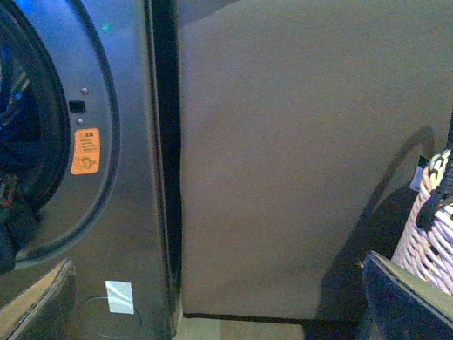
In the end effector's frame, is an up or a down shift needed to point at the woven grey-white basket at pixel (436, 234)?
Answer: Down.
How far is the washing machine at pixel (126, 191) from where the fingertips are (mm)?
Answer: Roughly 367 mm.
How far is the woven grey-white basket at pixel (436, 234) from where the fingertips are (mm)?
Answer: Roughly 287 mm.
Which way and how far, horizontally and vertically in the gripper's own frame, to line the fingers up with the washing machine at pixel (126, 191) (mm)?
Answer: 83 mm to the left and 166 mm down.
